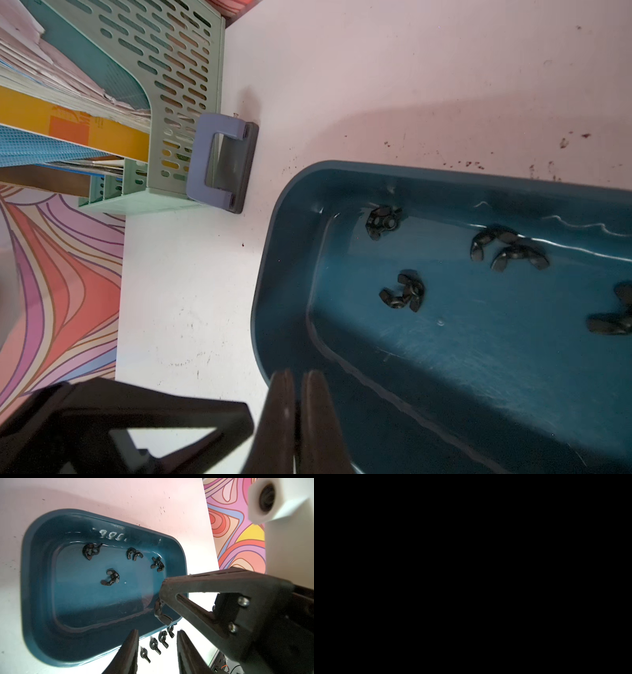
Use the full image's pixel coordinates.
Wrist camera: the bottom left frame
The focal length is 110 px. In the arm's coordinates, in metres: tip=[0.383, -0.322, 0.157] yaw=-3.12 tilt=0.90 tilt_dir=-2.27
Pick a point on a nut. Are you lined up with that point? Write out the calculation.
Nut: pixel (161, 613)
Going straight down, the gripper lands at: (109, 614)
Error right in the image ≈ 0.014 m
Error up in the image ≈ 0.016 m
Image right, in the arm's axes = (cos(yaw), sin(yaw)) = (cos(-3.12), sin(-3.12)) = (-1.000, -0.022)
Image up, in the arm's axes = (-sin(yaw), cos(yaw)) = (0.022, -1.000)
Move = error right × image right + error up × image up = 0.014 × (-1.000, -0.022) + 0.016 × (0.022, -1.000) = (-0.014, -0.016) m
New position = tip + move = (0.383, -0.322) + (-0.014, -0.016) = (0.369, -0.338) m
Distance to move = √((-0.014)² + (-0.016)²) = 0.021 m
Lined up (within 0.02 m)? 0.021 ≥ 0.02, so no
